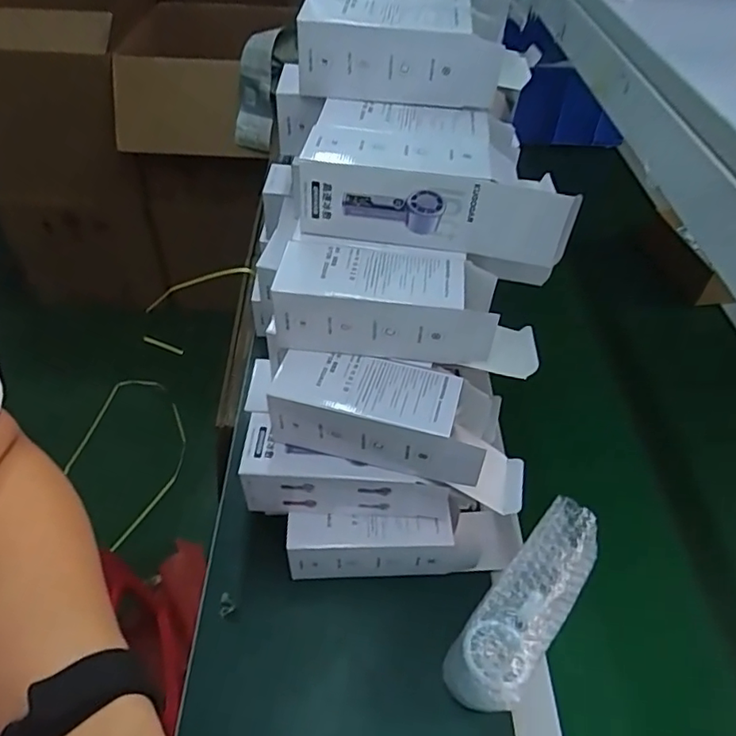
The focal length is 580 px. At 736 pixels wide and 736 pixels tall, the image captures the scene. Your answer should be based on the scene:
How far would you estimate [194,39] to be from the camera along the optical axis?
136.3cm

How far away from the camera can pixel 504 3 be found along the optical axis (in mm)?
605

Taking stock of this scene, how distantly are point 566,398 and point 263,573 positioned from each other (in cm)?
38.6

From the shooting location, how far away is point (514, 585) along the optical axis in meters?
0.523

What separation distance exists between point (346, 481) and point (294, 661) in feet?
0.633

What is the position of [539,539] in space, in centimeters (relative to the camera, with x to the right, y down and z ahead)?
(16.3, 16.3, 54.7)

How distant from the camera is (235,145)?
4.545 feet

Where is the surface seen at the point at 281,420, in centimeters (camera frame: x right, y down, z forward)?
(-7.7, 4.7, 51.5)

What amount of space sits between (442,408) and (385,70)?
1.036ft

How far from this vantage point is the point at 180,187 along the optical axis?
1.581 m

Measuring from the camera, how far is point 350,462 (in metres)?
0.531

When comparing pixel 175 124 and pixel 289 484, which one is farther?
pixel 175 124

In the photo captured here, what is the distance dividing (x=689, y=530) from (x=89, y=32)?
1589 mm

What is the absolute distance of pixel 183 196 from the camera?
1598 millimetres

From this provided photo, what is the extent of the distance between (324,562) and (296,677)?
0.109 metres

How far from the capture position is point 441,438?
47.0 cm

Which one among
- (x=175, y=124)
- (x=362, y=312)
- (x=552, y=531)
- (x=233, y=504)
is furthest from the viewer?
(x=175, y=124)

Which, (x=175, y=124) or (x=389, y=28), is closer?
(x=389, y=28)

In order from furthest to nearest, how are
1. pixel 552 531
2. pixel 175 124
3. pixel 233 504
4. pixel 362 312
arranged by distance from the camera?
1. pixel 175 124
2. pixel 233 504
3. pixel 552 531
4. pixel 362 312

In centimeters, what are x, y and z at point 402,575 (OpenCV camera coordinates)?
(3.6, 21.4, 59.4)

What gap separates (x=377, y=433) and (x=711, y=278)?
0.688 m

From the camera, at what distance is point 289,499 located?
21.74 inches

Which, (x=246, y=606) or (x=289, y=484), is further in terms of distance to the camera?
(x=246, y=606)
